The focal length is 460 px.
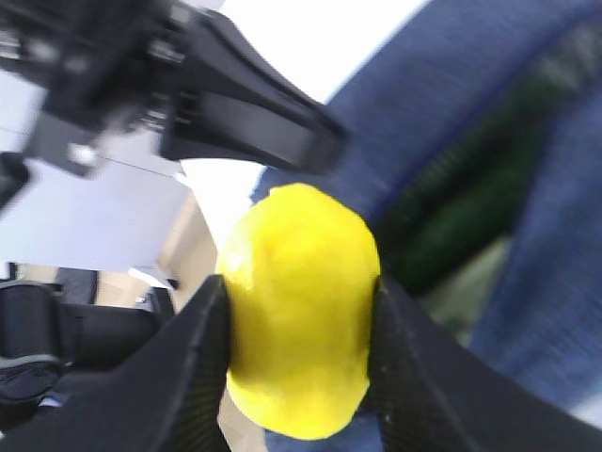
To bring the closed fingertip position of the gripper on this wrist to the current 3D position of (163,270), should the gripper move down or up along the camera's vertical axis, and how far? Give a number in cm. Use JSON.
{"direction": "down", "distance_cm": 24.2}

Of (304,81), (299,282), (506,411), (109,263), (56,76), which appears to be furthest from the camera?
(109,263)

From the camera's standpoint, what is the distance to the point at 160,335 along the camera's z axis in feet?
0.286

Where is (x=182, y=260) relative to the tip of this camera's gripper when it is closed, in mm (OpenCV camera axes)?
(-502, 190, 1813)

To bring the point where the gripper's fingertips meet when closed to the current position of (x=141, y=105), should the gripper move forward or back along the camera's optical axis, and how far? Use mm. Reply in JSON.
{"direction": "forward", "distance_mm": 79}

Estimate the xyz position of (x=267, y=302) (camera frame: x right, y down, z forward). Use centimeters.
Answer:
(-0.8, 2.2, 10.6)

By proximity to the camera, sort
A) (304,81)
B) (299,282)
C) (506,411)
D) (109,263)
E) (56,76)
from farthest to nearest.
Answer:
(109,263) → (304,81) → (56,76) → (299,282) → (506,411)

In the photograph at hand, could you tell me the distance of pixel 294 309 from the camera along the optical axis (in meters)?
0.106

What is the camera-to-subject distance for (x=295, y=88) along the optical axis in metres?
0.187

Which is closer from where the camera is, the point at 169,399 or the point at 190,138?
the point at 169,399

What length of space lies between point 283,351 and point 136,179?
5.651ft

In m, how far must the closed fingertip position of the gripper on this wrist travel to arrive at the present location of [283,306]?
0.016

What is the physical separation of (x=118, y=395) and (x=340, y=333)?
0.053 m

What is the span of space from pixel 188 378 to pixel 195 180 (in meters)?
0.572

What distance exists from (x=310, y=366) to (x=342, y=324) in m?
0.012

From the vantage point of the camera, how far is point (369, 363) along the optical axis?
11.3 centimetres

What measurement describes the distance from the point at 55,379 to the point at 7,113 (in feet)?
3.231

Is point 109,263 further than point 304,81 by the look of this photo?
Yes

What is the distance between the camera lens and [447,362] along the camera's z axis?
0.079 m

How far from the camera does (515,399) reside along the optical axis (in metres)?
0.068

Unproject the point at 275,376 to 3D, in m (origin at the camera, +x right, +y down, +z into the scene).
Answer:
(-0.007, 0.039, 0.108)

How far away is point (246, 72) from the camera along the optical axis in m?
0.186

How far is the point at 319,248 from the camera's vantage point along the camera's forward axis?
0.107 metres

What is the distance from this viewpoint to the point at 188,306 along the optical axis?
0.098m

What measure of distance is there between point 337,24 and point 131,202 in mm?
1442

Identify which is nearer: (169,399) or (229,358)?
(169,399)

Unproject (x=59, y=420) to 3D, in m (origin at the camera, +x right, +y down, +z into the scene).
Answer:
(-0.033, 0.028, 0.063)
